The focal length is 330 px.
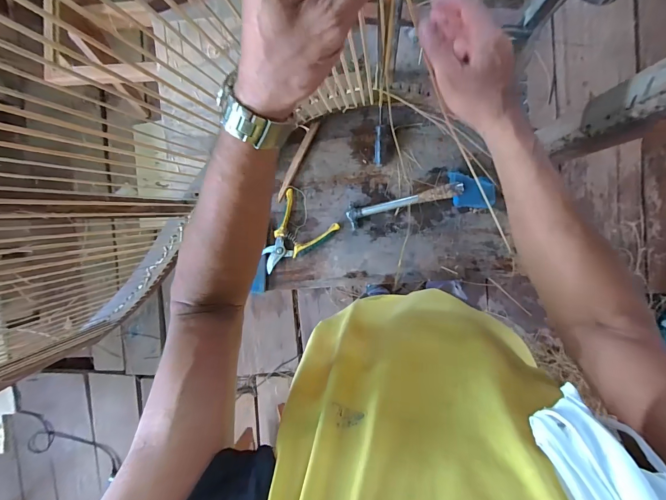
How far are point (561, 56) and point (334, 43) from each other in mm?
1515

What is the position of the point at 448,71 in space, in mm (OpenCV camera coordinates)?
(115, -178, 324)

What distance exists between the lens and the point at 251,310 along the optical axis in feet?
4.83

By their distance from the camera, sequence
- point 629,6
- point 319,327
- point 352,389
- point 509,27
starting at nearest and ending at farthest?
point 352,389
point 319,327
point 509,27
point 629,6

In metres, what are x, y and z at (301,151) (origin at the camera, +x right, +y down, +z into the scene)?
(-0.069, -0.214, 0.712)

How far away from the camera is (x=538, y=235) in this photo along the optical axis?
33.4 cm

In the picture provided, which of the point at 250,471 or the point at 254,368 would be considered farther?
the point at 254,368

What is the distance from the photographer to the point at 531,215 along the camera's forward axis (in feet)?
1.09

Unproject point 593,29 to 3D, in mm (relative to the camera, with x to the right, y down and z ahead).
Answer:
(983, -833, 1216)

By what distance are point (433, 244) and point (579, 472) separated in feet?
1.74

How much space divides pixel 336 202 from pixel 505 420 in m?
0.55

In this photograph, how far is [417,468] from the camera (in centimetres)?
21.4

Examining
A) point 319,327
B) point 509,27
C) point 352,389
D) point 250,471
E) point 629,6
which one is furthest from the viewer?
point 629,6

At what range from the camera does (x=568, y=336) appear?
13.30 inches

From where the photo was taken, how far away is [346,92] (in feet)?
2.05

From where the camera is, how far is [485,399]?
0.868 ft

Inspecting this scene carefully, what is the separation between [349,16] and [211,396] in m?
0.28

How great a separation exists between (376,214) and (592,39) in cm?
126.0

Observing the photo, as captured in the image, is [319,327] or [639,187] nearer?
[319,327]

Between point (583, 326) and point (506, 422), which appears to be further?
point (583, 326)

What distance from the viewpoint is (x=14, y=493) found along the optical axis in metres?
1.79

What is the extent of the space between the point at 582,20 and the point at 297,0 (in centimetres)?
158.6

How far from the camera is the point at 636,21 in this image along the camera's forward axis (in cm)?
122.2
